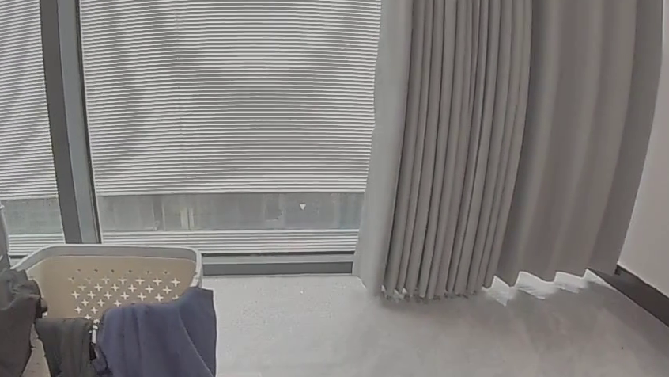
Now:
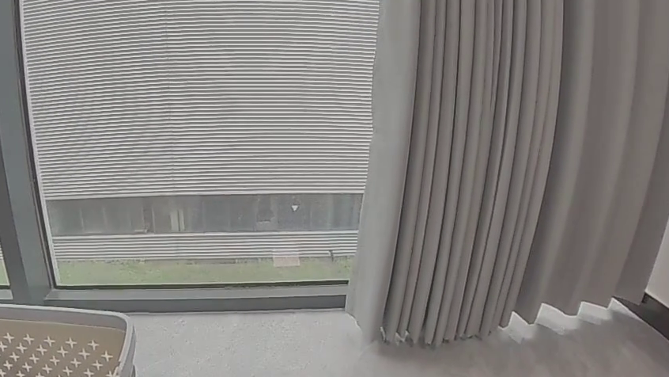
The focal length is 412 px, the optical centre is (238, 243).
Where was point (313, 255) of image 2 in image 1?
[325, 229]
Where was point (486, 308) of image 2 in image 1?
[471, 271]
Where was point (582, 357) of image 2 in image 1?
[556, 314]
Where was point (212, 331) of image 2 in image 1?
[240, 289]
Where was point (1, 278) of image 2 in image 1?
[53, 248]
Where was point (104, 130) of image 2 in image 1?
[151, 120]
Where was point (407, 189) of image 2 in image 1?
[401, 169]
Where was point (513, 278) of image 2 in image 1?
[493, 246]
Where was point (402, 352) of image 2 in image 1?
[400, 305]
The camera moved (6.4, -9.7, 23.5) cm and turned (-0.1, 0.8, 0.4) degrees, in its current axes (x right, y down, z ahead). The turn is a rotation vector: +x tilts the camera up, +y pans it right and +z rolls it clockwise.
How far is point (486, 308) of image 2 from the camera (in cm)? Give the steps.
Match in image 1: (471, 271)
Lens distortion: too large to triangulate
Depth by eye ≈ 103.6 cm
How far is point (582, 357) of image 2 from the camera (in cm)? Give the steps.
Match in image 1: (556, 314)
Lens distortion: too large to triangulate
Depth by eye ≈ 95.4 cm
